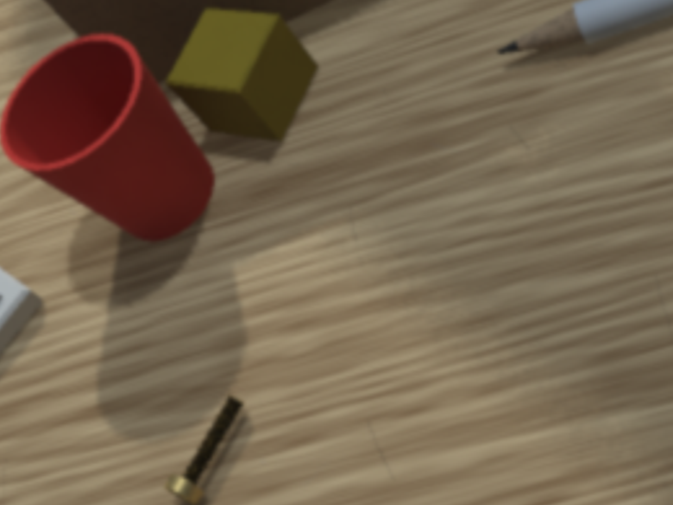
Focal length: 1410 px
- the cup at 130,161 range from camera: 24.1 inches
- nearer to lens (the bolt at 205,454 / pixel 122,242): the bolt at 205,454
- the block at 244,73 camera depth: 25.0 inches
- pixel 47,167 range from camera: 23.7 inches
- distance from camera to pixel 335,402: 22.8 inches
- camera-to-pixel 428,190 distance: 24.1 inches
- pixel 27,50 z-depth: 30.8 inches
